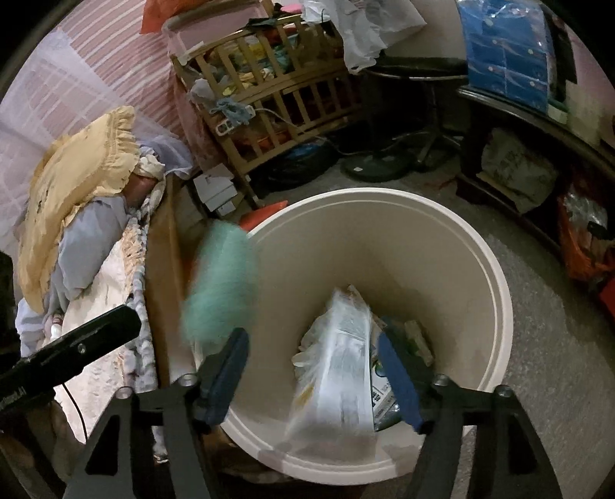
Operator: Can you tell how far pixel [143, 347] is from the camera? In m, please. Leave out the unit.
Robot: 0.19
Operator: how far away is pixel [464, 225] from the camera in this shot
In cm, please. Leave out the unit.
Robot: 18
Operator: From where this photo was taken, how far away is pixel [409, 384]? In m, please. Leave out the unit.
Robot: 0.07
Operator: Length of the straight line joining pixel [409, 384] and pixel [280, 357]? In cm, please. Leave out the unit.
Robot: 25
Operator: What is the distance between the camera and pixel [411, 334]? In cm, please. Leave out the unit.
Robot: 34
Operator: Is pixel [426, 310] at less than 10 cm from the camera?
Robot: No.
